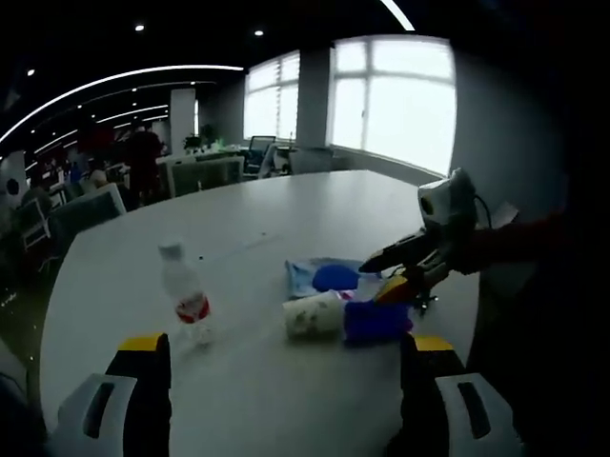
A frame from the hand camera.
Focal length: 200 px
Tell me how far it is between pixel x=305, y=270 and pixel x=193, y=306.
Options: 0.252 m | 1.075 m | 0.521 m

0.252 m

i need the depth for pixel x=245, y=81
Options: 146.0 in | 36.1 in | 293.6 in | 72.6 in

146.0 in

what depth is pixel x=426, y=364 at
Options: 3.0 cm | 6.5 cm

6.5 cm

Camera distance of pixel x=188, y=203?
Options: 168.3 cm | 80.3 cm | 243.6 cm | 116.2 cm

80.3 cm

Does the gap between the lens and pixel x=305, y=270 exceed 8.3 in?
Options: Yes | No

Yes

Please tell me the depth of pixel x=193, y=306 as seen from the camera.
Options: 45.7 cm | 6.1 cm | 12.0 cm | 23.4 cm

23.4 cm

